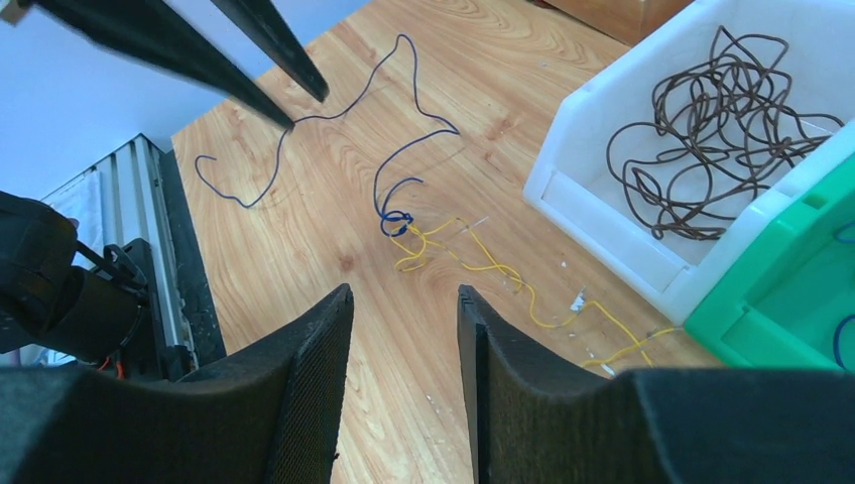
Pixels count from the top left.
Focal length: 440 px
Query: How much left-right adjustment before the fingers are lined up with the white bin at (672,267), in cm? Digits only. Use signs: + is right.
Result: 12.9
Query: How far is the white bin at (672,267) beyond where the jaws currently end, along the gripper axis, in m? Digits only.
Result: 0.047
